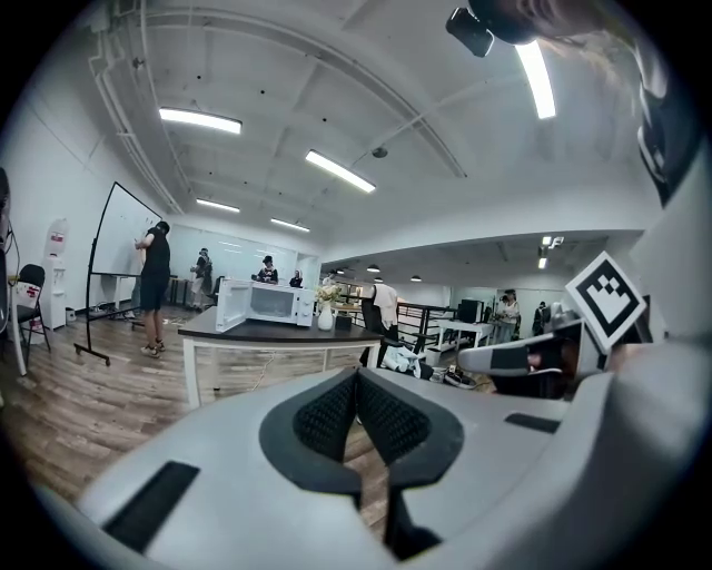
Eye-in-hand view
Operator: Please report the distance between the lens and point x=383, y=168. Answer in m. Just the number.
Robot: 3.18
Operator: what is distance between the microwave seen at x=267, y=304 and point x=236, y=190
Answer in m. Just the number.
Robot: 5.17
